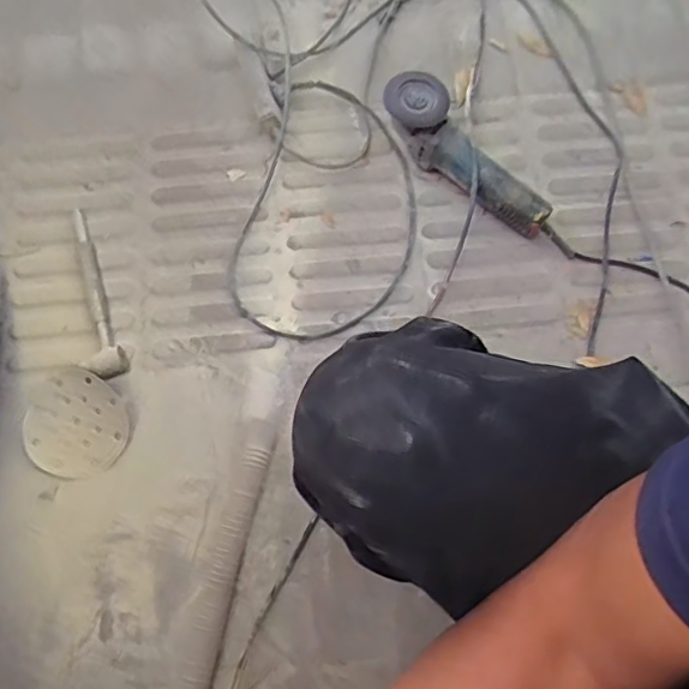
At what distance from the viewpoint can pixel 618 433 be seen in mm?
392

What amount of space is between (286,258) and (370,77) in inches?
15.32

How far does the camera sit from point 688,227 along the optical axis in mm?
1001

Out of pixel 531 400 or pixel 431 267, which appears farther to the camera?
pixel 431 267

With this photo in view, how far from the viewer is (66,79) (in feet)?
3.728

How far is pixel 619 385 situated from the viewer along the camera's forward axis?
1.346 ft

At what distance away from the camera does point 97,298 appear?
96.0cm

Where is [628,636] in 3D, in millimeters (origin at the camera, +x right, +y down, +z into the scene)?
(142, 147, 338)

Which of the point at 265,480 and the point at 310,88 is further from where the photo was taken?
the point at 310,88

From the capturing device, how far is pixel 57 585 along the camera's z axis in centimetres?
84.3

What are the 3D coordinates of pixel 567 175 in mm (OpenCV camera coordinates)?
(347, -263, 1050)

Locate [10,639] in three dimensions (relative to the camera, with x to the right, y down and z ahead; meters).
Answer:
(-0.409, 0.361, 0.825)

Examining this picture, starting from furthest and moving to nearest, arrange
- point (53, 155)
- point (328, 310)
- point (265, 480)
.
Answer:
point (53, 155)
point (328, 310)
point (265, 480)

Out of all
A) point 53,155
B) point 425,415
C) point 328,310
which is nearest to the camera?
point 425,415

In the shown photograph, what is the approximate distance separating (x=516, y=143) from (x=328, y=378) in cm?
78.9

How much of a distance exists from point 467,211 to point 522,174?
0.383 ft

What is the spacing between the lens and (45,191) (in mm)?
1049

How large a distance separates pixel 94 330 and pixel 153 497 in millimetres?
252

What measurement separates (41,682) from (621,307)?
35.67 inches

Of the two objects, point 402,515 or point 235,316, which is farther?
point 235,316

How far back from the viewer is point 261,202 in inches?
40.55

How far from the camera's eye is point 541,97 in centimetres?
109.3

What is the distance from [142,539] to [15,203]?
559 millimetres
